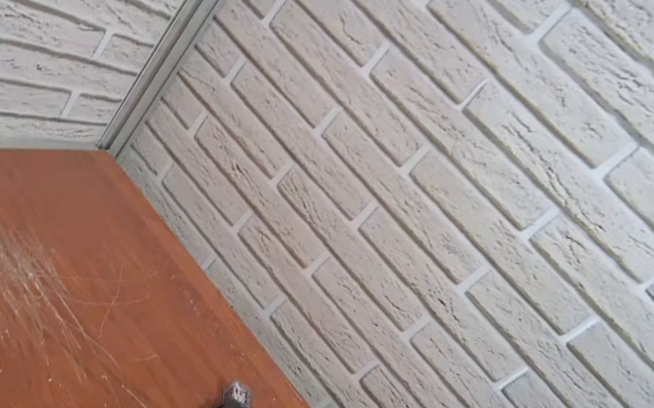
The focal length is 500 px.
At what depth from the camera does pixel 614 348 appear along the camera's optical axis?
618mm

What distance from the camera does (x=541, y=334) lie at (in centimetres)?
63.9

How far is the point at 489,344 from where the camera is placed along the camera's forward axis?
0.657 metres

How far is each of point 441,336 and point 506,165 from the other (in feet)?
0.694

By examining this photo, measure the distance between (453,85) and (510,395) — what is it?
14.20 inches

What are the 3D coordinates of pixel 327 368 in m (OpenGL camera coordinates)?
(-0.004, -0.227, -0.722)

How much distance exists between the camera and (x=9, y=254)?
18.02 inches

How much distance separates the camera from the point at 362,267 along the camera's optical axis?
69.4 cm

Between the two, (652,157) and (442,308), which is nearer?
(652,157)

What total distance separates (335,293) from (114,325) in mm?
314

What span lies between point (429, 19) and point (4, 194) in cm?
52.7

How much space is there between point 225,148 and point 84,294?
313 mm

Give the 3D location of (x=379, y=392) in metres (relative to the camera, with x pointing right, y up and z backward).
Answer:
(0.068, -0.248, -0.702)

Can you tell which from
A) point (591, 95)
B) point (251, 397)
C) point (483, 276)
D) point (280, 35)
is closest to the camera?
point (251, 397)

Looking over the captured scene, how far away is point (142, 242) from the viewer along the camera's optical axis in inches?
25.22

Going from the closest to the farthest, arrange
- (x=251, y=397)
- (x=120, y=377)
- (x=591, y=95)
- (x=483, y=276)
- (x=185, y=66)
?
1. (x=120, y=377)
2. (x=251, y=397)
3. (x=591, y=95)
4. (x=483, y=276)
5. (x=185, y=66)

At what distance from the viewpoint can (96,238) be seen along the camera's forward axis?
1.885 ft

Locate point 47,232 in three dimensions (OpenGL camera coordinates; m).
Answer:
(-0.316, -0.030, -0.521)

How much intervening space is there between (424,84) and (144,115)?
1.381ft

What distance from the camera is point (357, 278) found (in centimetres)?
69.8

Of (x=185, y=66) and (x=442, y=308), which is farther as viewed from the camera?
(x=185, y=66)

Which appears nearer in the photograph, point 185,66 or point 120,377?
point 120,377

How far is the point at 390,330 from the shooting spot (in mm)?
691
